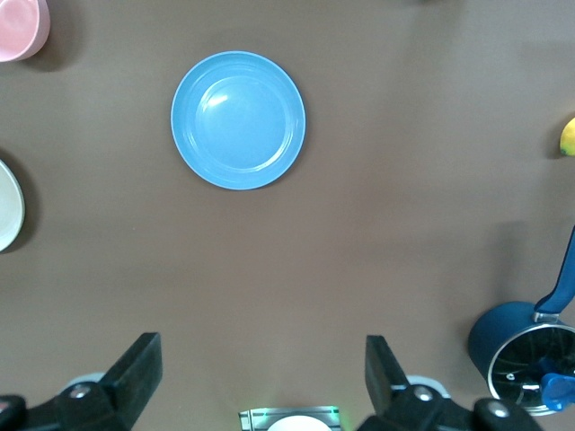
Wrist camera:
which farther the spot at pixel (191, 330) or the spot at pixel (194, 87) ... the spot at pixel (191, 330)
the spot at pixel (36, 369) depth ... 0.657 meters
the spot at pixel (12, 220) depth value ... 0.566 meters
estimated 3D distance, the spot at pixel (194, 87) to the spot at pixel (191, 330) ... 0.416 meters
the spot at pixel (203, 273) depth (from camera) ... 0.599 meters
